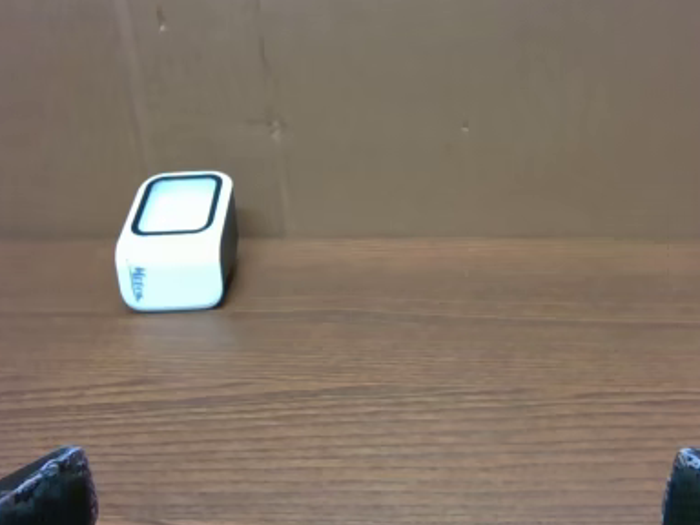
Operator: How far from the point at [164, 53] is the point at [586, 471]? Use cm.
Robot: 52.8cm.
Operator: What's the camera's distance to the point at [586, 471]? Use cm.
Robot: 32.5cm.
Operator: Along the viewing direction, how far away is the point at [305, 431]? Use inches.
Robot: 14.6in.
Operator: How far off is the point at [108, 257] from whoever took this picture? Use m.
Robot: 0.636m.
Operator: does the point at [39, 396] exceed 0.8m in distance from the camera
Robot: No.
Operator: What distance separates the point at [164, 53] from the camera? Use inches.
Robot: 23.4in.
